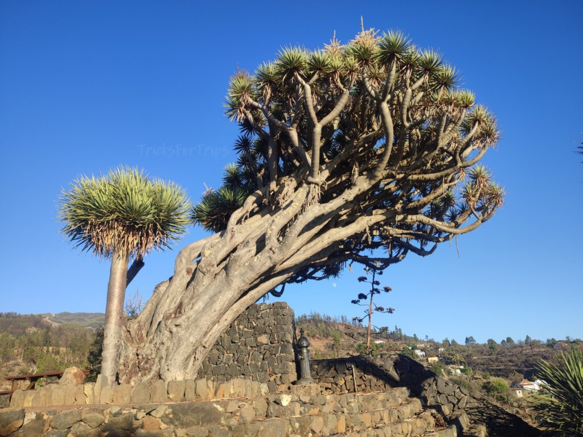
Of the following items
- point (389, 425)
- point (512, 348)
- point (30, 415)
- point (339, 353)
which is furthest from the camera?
point (512, 348)

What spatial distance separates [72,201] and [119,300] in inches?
89.7

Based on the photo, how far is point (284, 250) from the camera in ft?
29.3

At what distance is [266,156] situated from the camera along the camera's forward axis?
11461 mm

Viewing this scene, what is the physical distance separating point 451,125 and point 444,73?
117cm

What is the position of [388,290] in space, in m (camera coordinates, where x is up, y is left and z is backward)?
(-2.31, -3.12, -15.06)

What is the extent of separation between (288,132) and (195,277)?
343 cm

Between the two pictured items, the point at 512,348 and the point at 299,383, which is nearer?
the point at 299,383

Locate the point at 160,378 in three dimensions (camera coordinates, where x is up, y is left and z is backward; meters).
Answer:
(-2.84, 2.33, -8.34)

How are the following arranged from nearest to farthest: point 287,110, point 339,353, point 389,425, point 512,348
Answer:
point 389,425 → point 287,110 → point 339,353 → point 512,348

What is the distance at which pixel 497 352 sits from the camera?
109 feet

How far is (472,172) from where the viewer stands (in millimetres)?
11094

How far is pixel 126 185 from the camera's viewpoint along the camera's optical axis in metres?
9.34

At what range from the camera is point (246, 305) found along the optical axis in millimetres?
9812

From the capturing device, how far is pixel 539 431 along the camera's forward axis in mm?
9047

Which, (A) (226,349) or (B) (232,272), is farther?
(A) (226,349)

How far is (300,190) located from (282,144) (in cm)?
202

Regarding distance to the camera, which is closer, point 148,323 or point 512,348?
point 148,323

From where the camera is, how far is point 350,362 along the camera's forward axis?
11320 millimetres

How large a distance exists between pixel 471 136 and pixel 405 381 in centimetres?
578

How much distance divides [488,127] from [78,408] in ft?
31.3

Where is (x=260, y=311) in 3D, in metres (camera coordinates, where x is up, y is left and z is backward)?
(-2.18, 0.73, -11.01)

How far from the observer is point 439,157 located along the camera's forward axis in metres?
11.1
